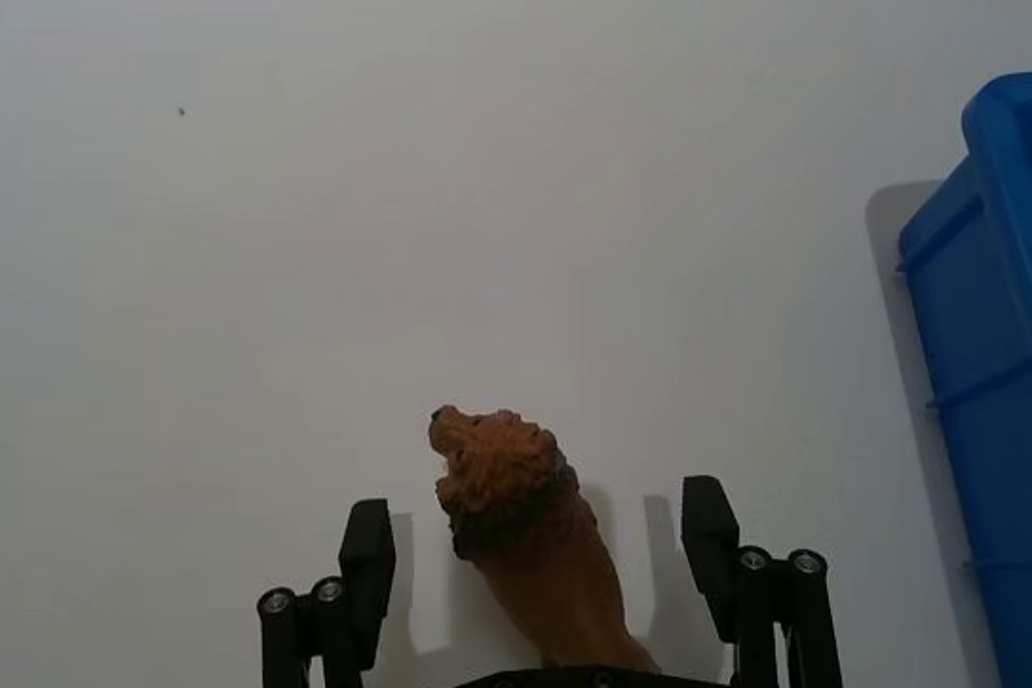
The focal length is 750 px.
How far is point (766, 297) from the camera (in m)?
0.24
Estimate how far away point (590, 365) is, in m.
0.23
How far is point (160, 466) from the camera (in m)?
0.21
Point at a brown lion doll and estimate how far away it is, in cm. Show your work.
Pixel: (523, 525)
Endpoints: (478, 567), (596, 519)
Apparent span = √((596 - 478)² + (567 - 519)²) = 127 px
Actual span ≈ 2.7 cm
Depth = focal length × actual span / apparent span = 750 × 2.7 / 127 = 15.9 cm
